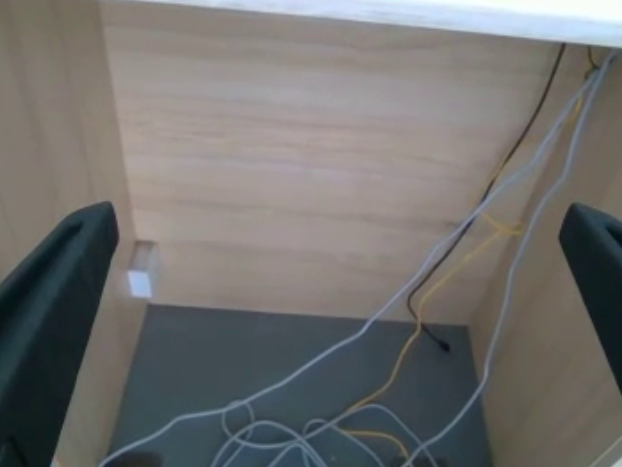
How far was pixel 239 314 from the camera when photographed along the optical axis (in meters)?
1.349

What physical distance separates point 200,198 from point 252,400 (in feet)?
1.397

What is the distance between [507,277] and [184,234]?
0.641 m

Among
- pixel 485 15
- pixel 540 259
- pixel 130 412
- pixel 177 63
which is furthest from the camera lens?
pixel 130 412

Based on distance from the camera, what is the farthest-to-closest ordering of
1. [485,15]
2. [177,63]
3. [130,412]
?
[130,412] > [177,63] > [485,15]

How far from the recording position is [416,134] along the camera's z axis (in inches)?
40.06

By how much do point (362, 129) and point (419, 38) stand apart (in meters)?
0.176

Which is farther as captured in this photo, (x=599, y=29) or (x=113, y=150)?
(x=113, y=150)

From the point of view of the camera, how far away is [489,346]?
1241 mm

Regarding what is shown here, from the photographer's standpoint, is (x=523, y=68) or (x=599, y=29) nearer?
(x=599, y=29)

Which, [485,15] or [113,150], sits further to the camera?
[113,150]

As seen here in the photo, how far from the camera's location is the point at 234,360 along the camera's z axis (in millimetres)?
1275

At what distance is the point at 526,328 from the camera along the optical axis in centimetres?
107.8

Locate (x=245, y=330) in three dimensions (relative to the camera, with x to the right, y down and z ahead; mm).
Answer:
(-147, 218, 1323)

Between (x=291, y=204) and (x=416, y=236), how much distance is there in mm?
257

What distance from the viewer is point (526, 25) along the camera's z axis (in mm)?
356

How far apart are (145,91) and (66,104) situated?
0.679ft

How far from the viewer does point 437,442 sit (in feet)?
3.906

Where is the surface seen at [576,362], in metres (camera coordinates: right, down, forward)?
(0.402, 0.197, 0.912)

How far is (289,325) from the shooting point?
4.397 ft

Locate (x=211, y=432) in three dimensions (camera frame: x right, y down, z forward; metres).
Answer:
(-0.198, 0.394, 1.170)

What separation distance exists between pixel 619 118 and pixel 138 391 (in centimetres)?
99.5

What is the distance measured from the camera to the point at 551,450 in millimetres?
959
